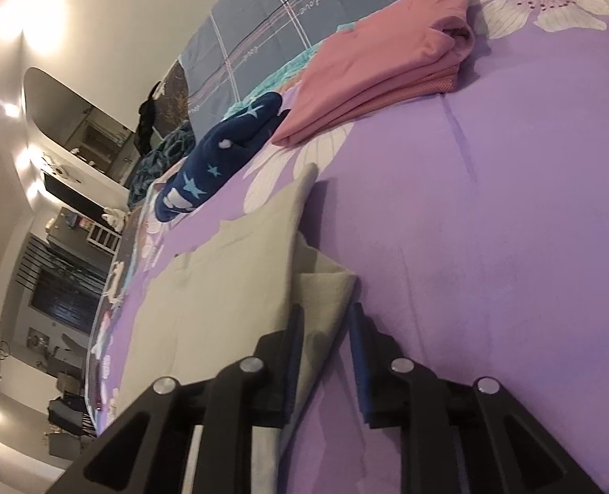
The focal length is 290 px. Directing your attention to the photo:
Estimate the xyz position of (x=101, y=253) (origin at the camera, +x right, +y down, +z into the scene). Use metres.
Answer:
(-3.464, 0.142, 3.949)

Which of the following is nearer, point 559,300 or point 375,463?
point 559,300

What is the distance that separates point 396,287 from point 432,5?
0.31m

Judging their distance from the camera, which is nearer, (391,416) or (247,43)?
(391,416)

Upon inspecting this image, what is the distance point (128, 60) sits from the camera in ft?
3.85

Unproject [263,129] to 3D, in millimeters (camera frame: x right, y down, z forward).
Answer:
(-74, -206, 469)

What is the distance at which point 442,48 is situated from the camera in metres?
0.14

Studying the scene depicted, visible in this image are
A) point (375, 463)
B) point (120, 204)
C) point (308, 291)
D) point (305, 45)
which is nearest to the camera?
point (375, 463)

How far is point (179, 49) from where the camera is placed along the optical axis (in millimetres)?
1067

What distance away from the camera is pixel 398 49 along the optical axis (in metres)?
0.18

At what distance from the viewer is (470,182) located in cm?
10.5

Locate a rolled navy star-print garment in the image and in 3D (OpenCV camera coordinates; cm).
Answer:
(218, 163), at (-14.0, -13.3, 43.1)

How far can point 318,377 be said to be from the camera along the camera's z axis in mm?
119

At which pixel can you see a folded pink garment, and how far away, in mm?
(385, 71), 175 mm

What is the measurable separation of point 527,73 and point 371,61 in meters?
0.14

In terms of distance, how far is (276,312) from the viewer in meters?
0.13

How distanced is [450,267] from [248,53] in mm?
974

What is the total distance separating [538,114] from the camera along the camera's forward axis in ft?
0.29

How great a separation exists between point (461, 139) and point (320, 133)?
143 mm
